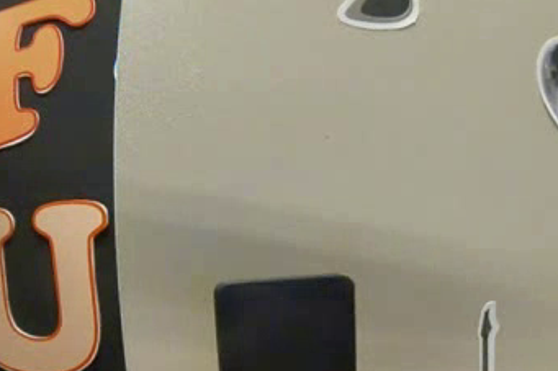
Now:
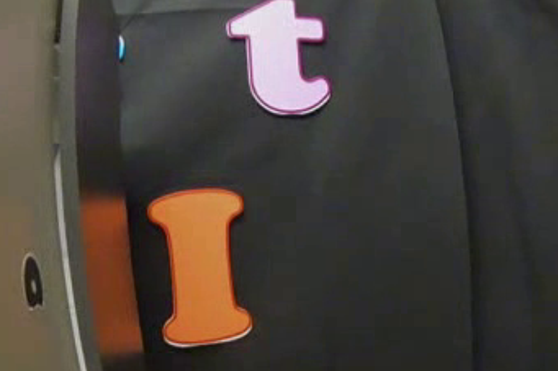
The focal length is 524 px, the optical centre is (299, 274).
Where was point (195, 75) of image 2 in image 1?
hidden
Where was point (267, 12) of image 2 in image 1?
hidden
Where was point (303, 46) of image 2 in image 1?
out of view
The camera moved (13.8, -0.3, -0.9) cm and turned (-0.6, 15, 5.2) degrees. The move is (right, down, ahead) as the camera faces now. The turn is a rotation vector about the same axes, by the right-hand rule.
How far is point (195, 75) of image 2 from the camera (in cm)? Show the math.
Same point in image 1: hidden, so can't triangulate
Depth ~ 96.8 cm
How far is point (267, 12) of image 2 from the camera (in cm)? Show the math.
Same point in image 1: hidden, so can't triangulate
Depth ~ 98.2 cm
